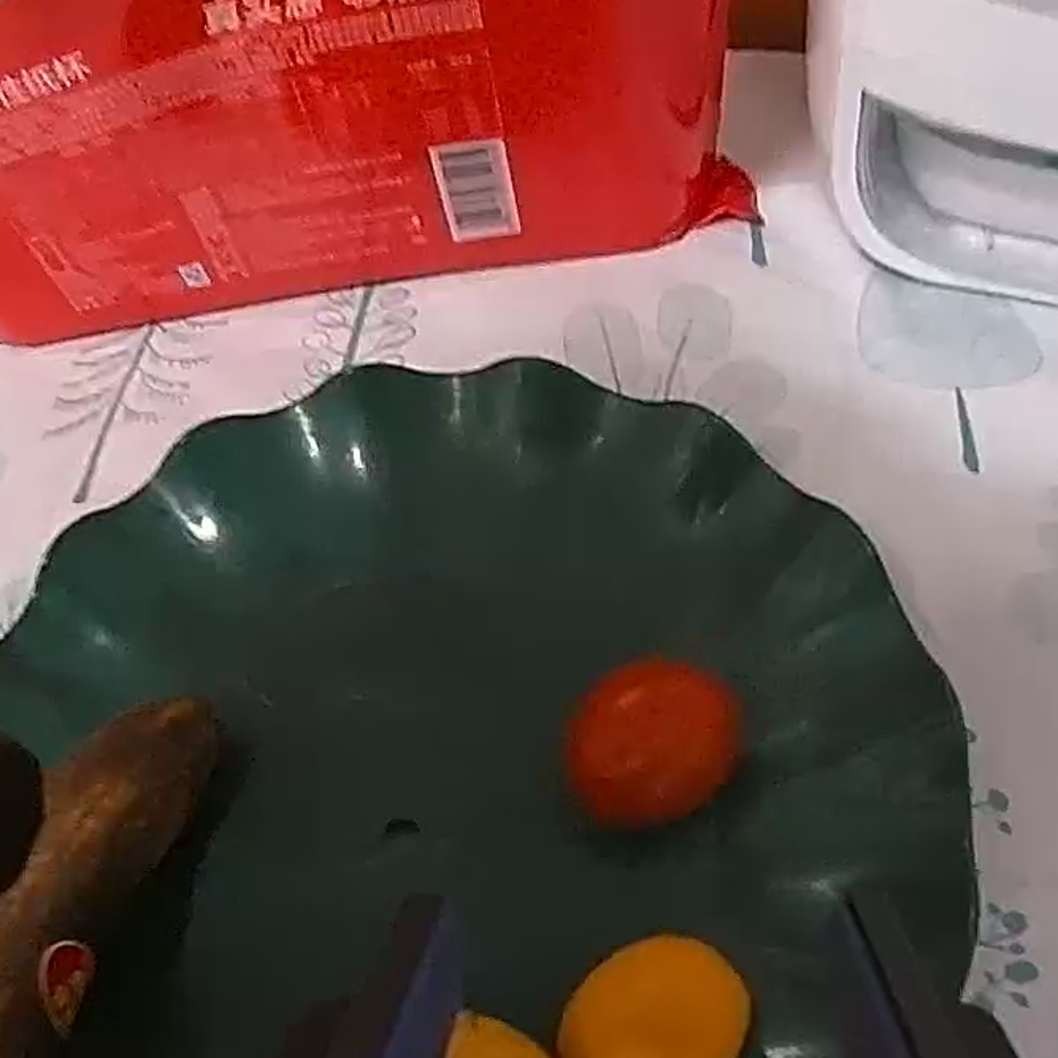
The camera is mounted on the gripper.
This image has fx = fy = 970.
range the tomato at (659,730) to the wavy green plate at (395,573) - 0.087 meters
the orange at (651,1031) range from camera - 0.162 meters
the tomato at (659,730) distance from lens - 0.191 meters
